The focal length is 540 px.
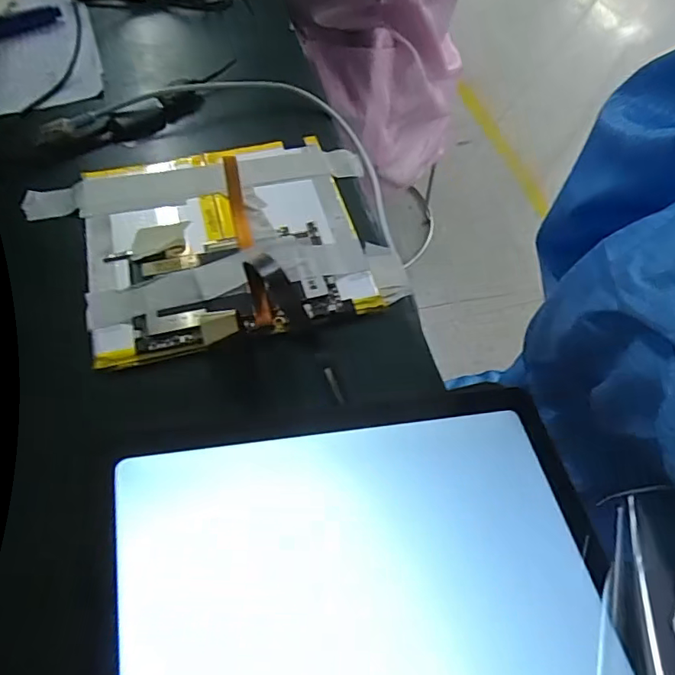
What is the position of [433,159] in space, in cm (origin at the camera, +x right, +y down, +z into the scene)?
(18.2, -33.7, 102.1)

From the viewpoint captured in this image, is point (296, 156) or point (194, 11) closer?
point (296, 156)

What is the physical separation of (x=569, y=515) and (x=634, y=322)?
0.067m

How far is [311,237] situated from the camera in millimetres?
268

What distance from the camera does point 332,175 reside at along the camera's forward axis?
0.973 ft

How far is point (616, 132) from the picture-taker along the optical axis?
10.02 inches

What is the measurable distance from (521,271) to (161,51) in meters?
0.995

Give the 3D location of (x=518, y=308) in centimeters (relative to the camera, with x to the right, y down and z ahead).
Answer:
(38.6, -6.3, 114.6)

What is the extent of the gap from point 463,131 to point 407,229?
0.377 metres

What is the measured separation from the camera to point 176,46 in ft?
1.195

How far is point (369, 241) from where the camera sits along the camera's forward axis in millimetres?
272

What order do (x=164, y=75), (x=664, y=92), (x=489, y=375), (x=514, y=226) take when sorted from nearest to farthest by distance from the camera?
(x=664, y=92), (x=164, y=75), (x=489, y=375), (x=514, y=226)

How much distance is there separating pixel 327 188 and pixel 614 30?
2.585 meters

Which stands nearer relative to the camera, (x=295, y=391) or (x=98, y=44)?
(x=295, y=391)

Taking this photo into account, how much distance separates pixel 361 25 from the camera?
2.279ft

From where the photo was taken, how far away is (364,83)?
0.710m

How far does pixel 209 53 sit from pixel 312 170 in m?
0.133

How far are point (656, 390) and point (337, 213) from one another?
17.0 centimetres

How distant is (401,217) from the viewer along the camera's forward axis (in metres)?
1.276

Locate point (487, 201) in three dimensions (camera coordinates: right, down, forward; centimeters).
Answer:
(36.7, -33.4, 131.7)

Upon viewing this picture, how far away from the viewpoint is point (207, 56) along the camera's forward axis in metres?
0.354

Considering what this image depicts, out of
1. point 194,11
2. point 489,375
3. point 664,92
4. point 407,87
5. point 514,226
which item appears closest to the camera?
point 664,92

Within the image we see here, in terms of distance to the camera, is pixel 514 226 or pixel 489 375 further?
pixel 514 226
